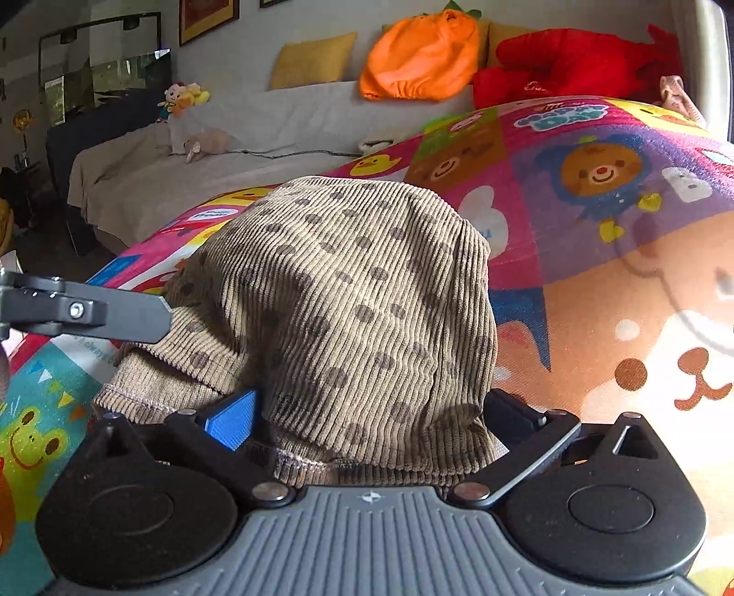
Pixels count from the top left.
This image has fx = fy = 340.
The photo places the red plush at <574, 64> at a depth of 19 inches.
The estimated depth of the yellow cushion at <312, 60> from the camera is 43 inches.
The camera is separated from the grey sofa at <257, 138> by 49 inches.
